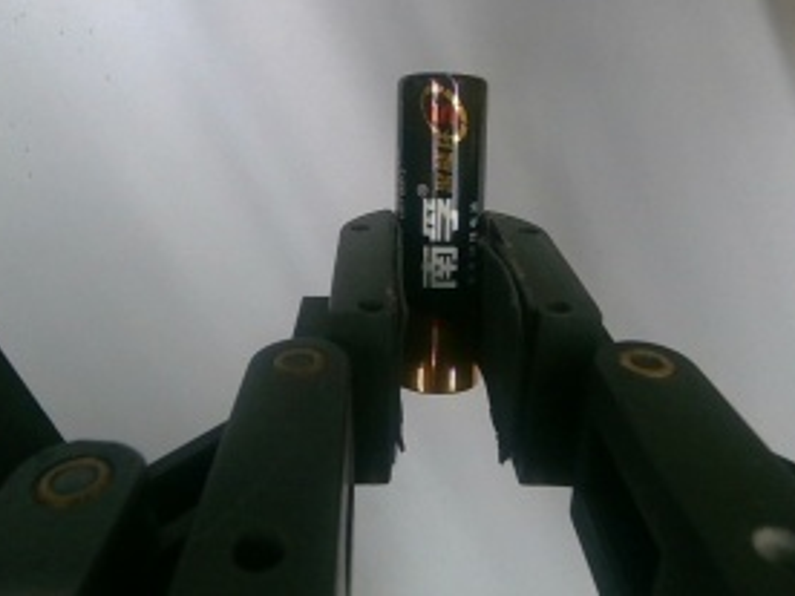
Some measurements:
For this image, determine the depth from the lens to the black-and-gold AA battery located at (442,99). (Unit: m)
0.098
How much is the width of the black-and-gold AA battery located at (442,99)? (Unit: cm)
1.3
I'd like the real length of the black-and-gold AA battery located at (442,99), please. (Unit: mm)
53
